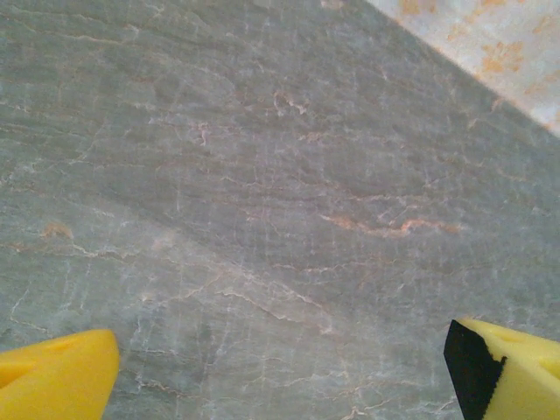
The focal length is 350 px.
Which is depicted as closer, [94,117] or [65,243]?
[65,243]

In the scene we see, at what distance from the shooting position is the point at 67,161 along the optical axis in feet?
0.861

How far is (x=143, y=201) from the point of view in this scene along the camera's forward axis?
0.273 metres

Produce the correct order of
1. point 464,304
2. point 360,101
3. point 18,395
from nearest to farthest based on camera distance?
point 18,395 < point 464,304 < point 360,101

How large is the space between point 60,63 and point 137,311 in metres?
0.214

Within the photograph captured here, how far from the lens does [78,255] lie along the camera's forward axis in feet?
0.806

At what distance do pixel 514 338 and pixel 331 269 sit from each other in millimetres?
235

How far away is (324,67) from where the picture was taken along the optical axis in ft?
1.268

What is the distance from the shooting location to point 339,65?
39.6cm

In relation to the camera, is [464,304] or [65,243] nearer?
[65,243]

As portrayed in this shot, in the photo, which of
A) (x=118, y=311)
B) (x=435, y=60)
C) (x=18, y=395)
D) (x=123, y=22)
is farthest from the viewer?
(x=435, y=60)

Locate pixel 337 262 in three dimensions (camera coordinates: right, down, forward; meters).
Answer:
(0.057, 0.047, 0.318)

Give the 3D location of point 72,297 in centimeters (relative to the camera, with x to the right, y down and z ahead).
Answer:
(-14.1, 6.0, 23.7)

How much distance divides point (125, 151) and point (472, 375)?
0.275 meters

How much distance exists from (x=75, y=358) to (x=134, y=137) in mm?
241

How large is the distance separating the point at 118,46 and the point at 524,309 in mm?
499

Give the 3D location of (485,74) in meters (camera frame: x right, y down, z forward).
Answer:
(0.295, -0.192, 0.480)

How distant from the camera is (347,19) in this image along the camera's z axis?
16.74 inches

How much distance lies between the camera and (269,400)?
0.262 metres

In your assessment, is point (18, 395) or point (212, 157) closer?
point (18, 395)

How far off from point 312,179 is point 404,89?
0.193m

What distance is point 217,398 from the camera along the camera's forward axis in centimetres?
24.9

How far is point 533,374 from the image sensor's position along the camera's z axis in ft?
0.218
